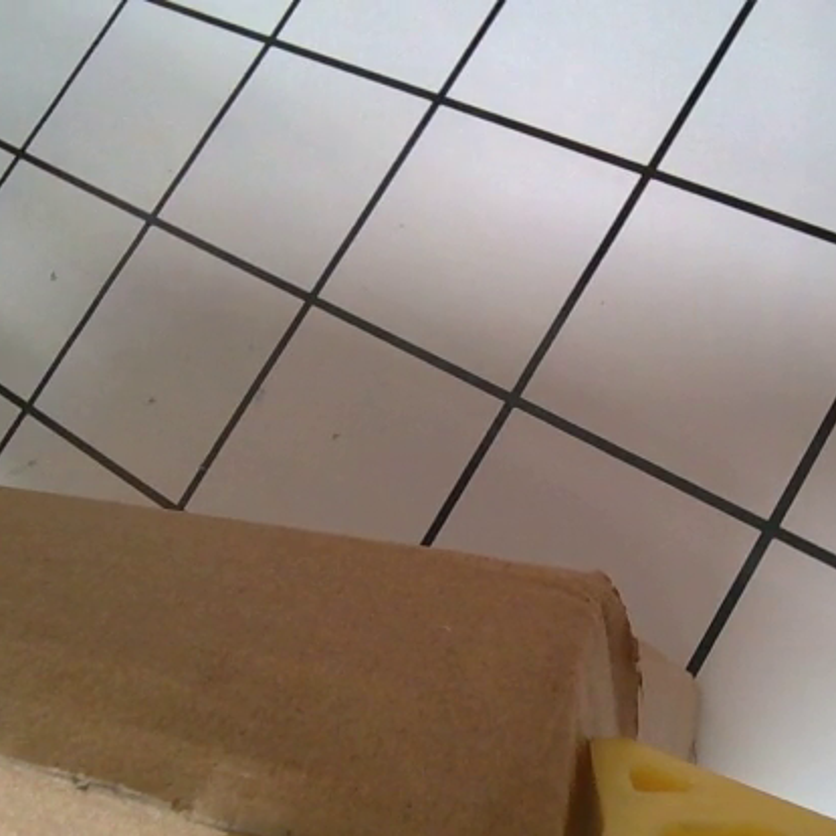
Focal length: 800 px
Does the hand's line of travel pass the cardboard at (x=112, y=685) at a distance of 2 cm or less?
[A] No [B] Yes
A
